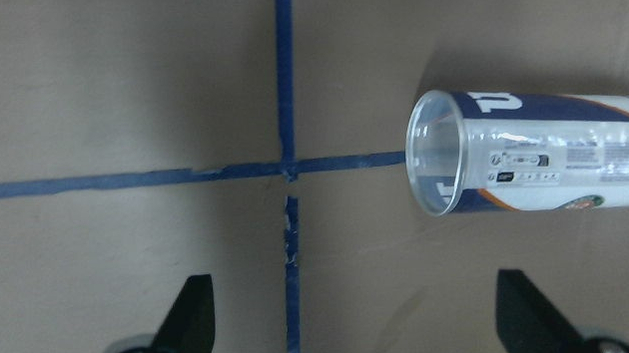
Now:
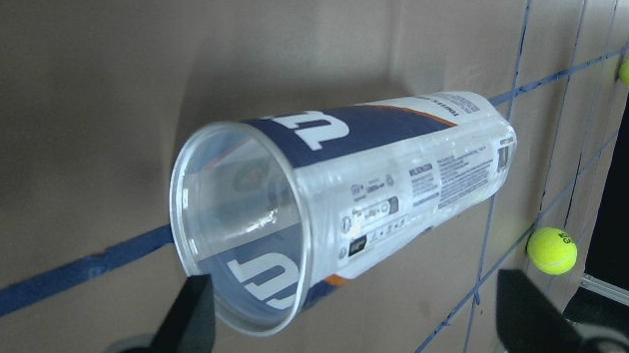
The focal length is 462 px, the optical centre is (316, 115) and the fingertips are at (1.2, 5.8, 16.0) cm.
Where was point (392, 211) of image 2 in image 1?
[541, 164]
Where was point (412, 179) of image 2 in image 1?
[569, 148]
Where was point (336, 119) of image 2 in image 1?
[517, 98]
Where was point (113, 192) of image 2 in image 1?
[374, 124]
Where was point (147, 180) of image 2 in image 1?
[396, 122]
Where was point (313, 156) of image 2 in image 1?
[480, 115]
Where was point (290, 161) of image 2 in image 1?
[463, 115]
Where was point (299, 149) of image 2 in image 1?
[472, 109]
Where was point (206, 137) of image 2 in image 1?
[429, 99]
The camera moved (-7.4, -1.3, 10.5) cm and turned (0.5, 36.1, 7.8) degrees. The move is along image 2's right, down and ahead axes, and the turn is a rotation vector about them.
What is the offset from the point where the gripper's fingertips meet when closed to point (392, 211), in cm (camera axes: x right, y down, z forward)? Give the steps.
Same point in image 1: (541, 164)
Lens distortion: small
Without the rotation = (541, 164) rotated by (-0.5, -36.1, -7.8) degrees = (239, 155)
Disparity in x = 239 - 392 = -153 px
Pixels from centre = 239 - 316 = -77 px
Depth = (focal length * move right - pixels from centre * move ahead) / disparity = (462 * (-7.4) - (-77) * 10.5) / (-153) = (-3418.8 - (-808.5)) / (-153) = -2610.3 / (-153) = 17.1 cm
Right of the camera = (x - centre x) * depth / focal length = (392 - 316) * 17.1 / 462 = 2.8 cm
Down from the camera = (y - centre y) * depth / focal length = (211 - 115) * 17.1 / 462 = 3.6 cm
Offset = (right, down, depth) - fingertips = (2.8, 3.6, 17.1) - (1.2, 5.8, 16.0) = (1.6, -2.2, 1.1) cm
Would closing now pinch that exact spot? no
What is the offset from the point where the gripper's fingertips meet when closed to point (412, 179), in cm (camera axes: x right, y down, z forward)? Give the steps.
Same point in image 1: (569, 148)
Lens distortion: small
Without the rotation = (569, 148) rotated by (-0.5, -36.1, -7.8) degrees = (259, 136)
Disparity in x = 259 - 412 = -153 px
Pixels from centre = 259 - 316 = -57 px
Depth = (focal length * move right - pixels from centre * move ahead) / disparity = (462 * (-7.4) - (-57) * 10.5) / (-153) = (-3418.8 - (-598.5)) / (-153) = -2820.3 / (-153) = 18.4 cm
Right of the camera = (x - centre x) * depth / focal length = (412 - 316) * 18.4 / 462 = 3.8 cm
Down from the camera = (y - centre y) * depth / focal length = (179 - 115) * 18.4 / 462 = 2.5 cm
Offset = (right, down, depth) - fingertips = (3.8, 2.5, 18.4) - (1.2, 5.8, 16.0) = (2.6, -3.3, 2.4) cm
Would closing now pinch that exact spot? no
